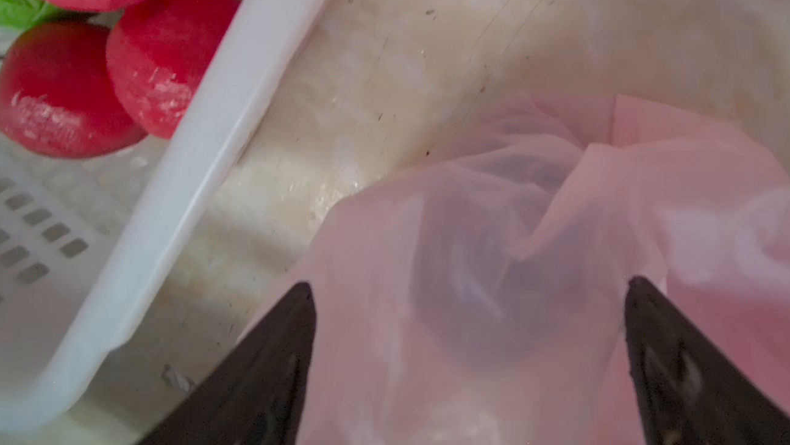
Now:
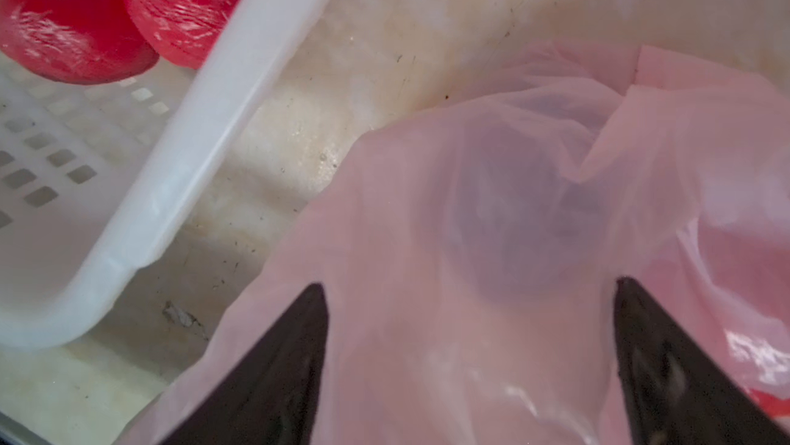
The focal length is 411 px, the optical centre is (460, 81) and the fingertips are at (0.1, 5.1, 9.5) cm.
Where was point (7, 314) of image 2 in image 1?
out of view
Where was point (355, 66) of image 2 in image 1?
[339, 126]
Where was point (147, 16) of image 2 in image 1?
[130, 98]
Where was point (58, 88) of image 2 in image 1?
[56, 164]
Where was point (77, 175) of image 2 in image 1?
[69, 249]
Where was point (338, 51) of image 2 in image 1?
[321, 112]
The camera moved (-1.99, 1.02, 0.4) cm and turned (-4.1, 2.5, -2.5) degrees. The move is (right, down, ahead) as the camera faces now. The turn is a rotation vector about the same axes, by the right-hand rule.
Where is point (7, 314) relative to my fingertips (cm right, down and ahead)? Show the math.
Match in image 1: out of view, so can't triangulate
Depth ≈ 12.4 cm
Right of the camera ≈ -13.8 cm
Down from the camera ≈ 6.6 cm
From the fingertips = (right, down, depth) - fingertips = (-13.8, 6.6, 12.4) - (0.1, 5.1, 9.5) = (-13.9, 1.5, 2.9) cm
Would closing now pinch that exact spot? no
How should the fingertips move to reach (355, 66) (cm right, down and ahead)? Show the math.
Match in image 1: (339, 126)
Lens distortion: small
Without the rotation = (339, 126) rotated by (4.1, -2.5, 2.5) degrees = (319, 91)
Parallax in x = 319 - 355 = -36 px
Pixels from centre = 319 - 460 = -141 px
Depth = (focal length · move right - pixels from centre · move ahead) / parallax = (411 · (-1.99) - (-141) · 0.4) / (-36) = (-817.89 - (-56.4)) / (-36) = -761.49 / (-36) = 21.2 cm
Right of the camera = (x - centre x) · depth / focal length = (355 - 460) · 21.2 / 411 = -5.4 cm
Down from the camera = (y - centre y) · depth / focal length = (66 - 81) · 21.2 / 411 = -0.8 cm
From the fingertips = (right, down, depth) - fingertips = (-5.4, -0.8, 21.2) - (0.1, 5.1, 9.5) = (-5.5, -5.9, 11.7) cm
Would closing now pinch that exact spot? no
